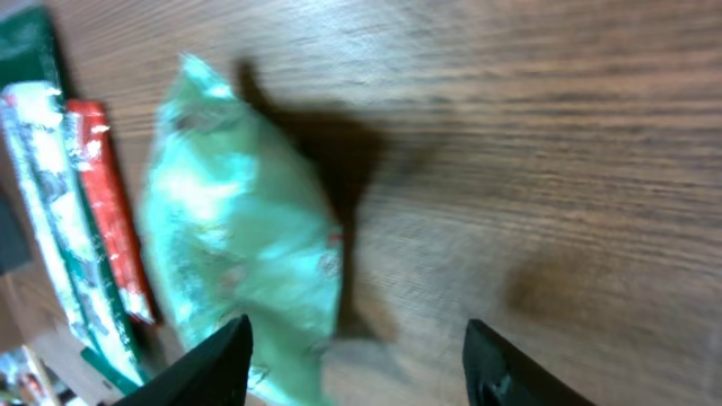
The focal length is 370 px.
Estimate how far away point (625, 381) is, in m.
0.089
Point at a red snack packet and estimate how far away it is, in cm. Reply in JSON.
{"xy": [86, 114], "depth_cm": 20.1}
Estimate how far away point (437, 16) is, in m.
0.086
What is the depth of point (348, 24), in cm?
10.0
